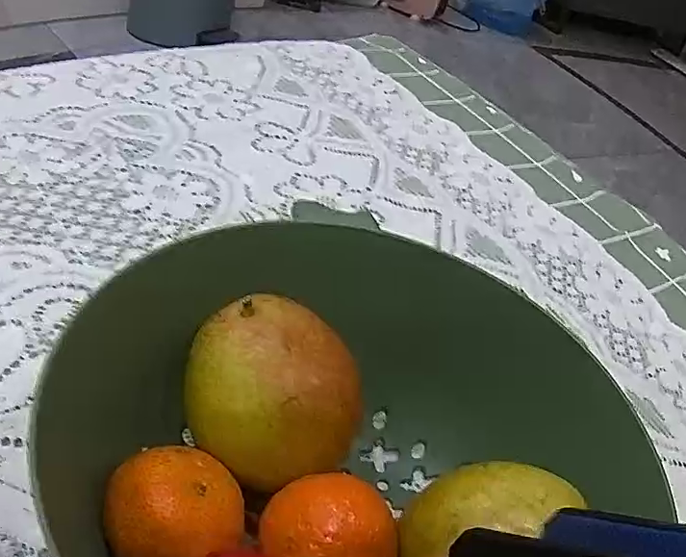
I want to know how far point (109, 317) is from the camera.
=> 21.2 centimetres.
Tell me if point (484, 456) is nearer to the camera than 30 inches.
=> Yes.
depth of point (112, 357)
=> 21.6 centimetres.
